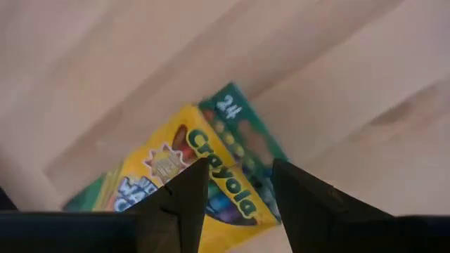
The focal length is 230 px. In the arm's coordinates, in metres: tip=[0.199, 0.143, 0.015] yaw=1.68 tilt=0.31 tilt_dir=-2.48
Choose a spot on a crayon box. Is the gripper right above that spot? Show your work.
Crayon box: at (228, 184)
Spot straight below the gripper: (245, 165)
Error right in the picture ≈ -0.008 m
Error up in the picture ≈ -0.009 m
Picture right, in the arm's axes = (cos(yaw), sin(yaw)) = (cos(1.68), sin(1.68)) = (-0.109, 0.994)
Picture up, in the arm's axes = (-sin(yaw), cos(yaw)) = (-0.994, -0.109)
Move = error right × picture right + error up × picture up = -0.008 × (-0.109, 0.994) + (-0.009) × (-0.994, -0.109) = (0.010, -0.007) m
Goal = tip + move = (0.199, 0.143) + (0.010, -0.007) = (0.209, 0.136) m
Distance to move = √(0.010² + (-0.007)²) = 0.012 m
Lined up (within 0.02 m)? 0.012 < 0.02, so yes
